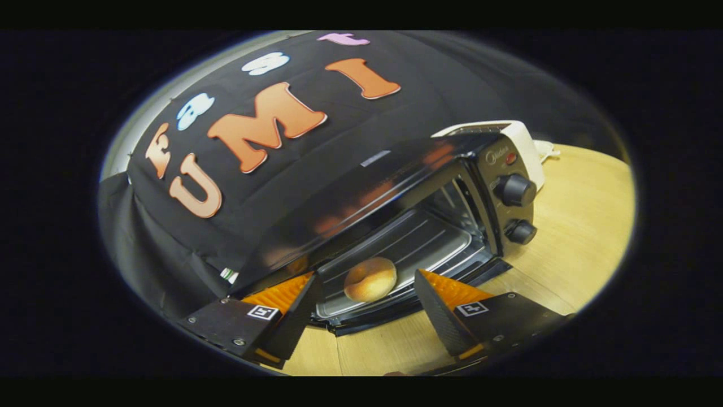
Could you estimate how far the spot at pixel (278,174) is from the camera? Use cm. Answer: Somewhere near 57.2 cm.
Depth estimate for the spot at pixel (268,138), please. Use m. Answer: It's roughly 0.512 m from the lens.
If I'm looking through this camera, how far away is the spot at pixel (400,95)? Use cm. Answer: Its depth is about 49.0 cm.
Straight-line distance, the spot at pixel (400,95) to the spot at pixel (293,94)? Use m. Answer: approx 0.414 m
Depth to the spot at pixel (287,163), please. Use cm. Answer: Maybe 56.2 cm.
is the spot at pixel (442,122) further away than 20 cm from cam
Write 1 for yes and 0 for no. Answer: 1
